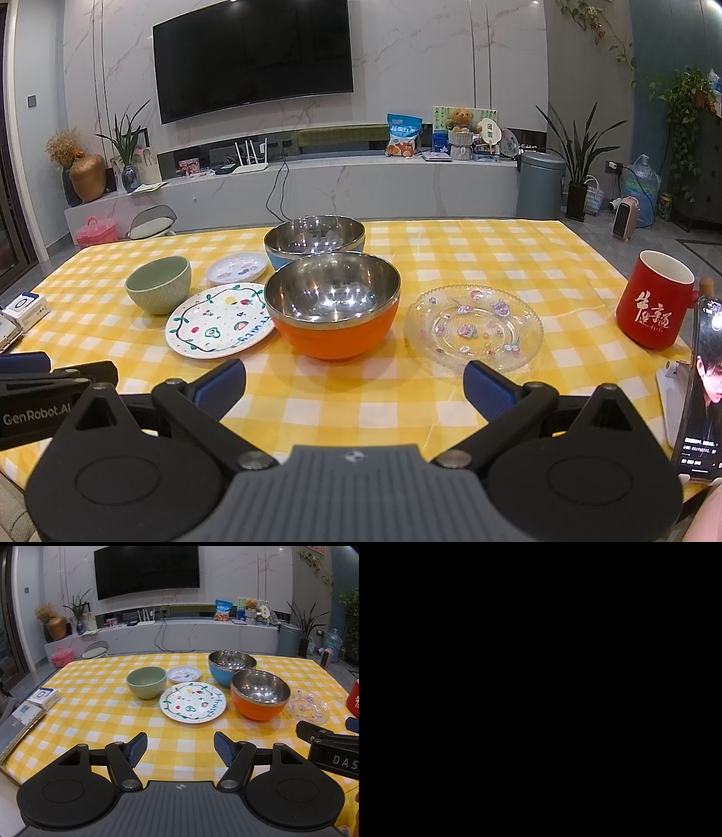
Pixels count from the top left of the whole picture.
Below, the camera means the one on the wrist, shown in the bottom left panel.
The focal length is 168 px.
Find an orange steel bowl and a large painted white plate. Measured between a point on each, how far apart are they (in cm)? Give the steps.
Orange steel bowl: pixel (260, 695), depth: about 32.3 cm
Large painted white plate: pixel (193, 702), depth: about 36.2 cm
Gap in the image plane: about 14.1 cm
Depth gap = 36.2 - 32.3 = 3.9 cm
Straight-line distance = sqrt(gap in the image plane^2 + depth gap^2) = sqrt(14.1^2 + 3.9^2) = 14.6 cm
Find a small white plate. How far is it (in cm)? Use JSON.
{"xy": [184, 674], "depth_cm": 46.9}
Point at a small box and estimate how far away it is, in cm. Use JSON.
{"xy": [44, 698], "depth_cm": 35.7}
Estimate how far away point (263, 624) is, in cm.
154.9
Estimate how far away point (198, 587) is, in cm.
147.5
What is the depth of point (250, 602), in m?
1.515
